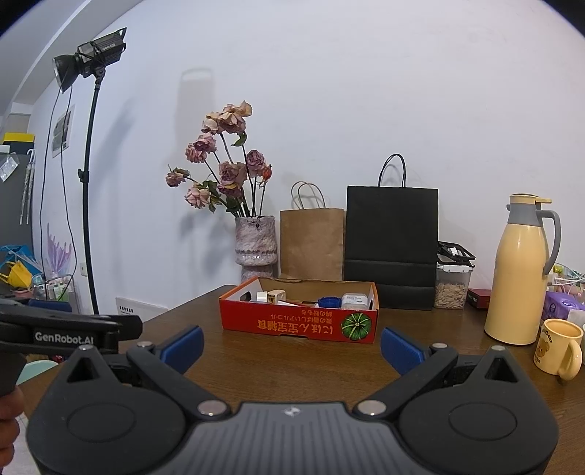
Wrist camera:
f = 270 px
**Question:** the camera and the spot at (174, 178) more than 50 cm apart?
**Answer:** Yes.

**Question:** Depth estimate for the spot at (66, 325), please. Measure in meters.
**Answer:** Approx. 0.115 m.

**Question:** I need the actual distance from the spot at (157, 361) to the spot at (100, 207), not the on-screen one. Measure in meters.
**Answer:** Approx. 1.558 m.

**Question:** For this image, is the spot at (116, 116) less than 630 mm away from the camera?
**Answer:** No.

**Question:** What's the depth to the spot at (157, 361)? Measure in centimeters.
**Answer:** Approx. 7.3 cm.

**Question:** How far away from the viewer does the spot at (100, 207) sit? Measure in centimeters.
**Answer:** Approx. 119.9 cm.

